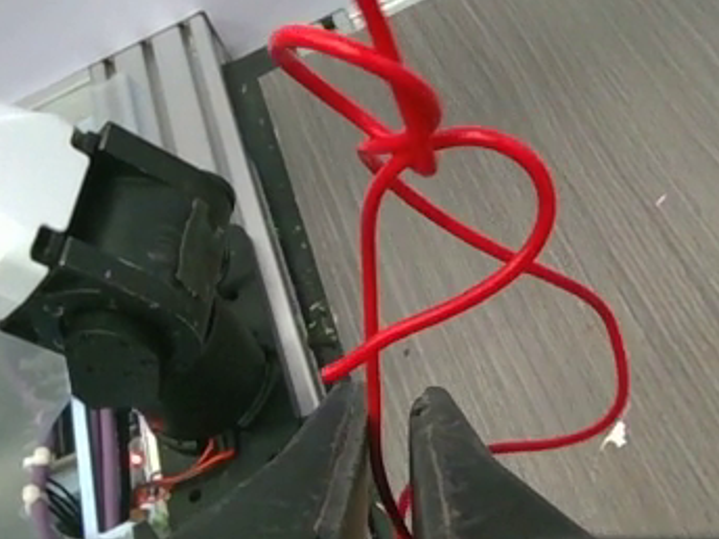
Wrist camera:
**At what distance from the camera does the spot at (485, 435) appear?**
About 0.388 m

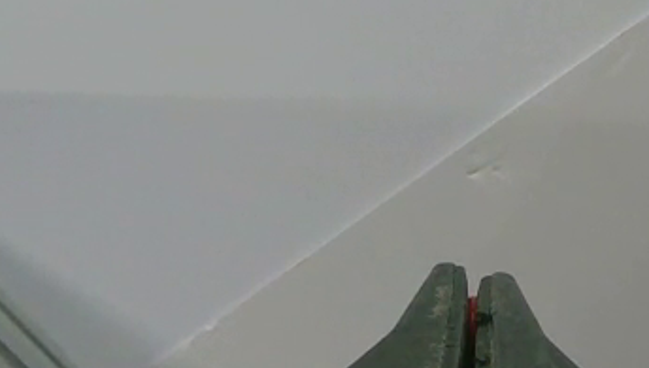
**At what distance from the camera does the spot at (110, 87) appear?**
About 0.618 m

